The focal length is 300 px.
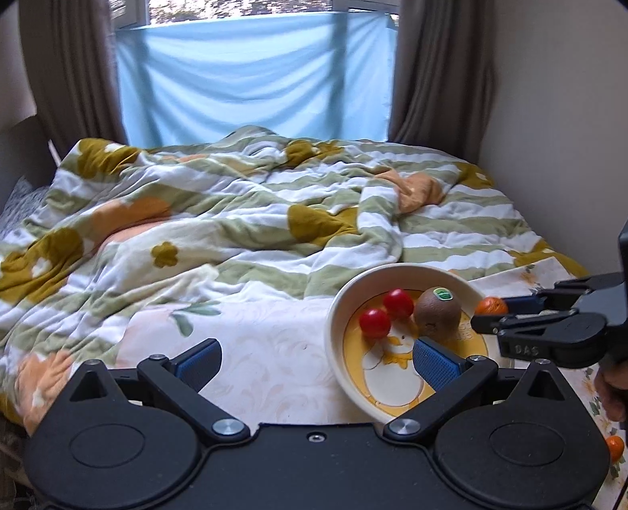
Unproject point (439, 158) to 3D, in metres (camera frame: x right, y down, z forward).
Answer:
(0.489, -0.382, 1.058)

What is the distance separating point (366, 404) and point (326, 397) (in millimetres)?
48

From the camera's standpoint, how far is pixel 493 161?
1.089 m

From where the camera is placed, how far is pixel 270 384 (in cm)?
25.3

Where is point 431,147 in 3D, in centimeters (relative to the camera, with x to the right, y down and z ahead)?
(55.0, -51.4, 127.6)

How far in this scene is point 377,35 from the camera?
3.478 ft

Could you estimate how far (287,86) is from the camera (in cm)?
119.1

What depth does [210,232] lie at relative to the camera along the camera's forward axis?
0.644 meters

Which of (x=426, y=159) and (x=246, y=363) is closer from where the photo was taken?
(x=246, y=363)

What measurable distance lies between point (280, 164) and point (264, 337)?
0.785m

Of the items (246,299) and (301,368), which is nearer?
(301,368)

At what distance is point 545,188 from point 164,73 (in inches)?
63.49

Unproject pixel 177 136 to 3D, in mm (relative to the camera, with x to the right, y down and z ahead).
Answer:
(-654, -580, 1259)

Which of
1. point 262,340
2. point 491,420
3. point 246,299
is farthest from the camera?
point 246,299

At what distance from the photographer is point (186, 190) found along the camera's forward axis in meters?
0.745

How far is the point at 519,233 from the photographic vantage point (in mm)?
720

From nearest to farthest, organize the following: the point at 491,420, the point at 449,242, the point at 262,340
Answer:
the point at 491,420 → the point at 262,340 → the point at 449,242

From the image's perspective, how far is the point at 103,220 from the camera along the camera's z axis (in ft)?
2.118

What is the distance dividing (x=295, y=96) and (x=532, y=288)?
123.5cm

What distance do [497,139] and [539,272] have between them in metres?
0.960

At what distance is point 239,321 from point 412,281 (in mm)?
197

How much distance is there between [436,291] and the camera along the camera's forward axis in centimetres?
27.9

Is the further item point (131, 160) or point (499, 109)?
point (499, 109)
